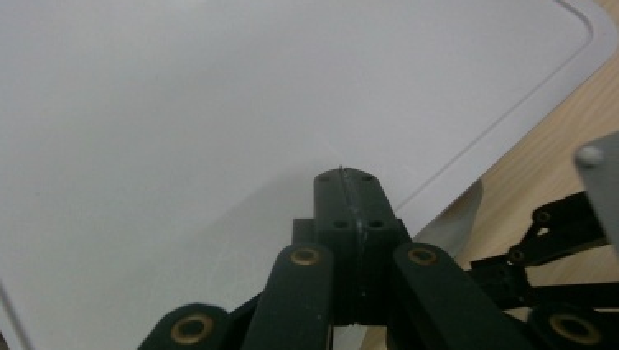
What depth does the camera see the spot at pixel (588, 115) at? Say it as you would aloud. thirty-four centimetres
Please tell me whether the spot at pixel (511, 171) or the spot at pixel (272, 40) is farther from the camera. the spot at pixel (511, 171)
the spot at pixel (254, 212) or the spot at pixel (269, 46) nearer to camera the spot at pixel (254, 212)
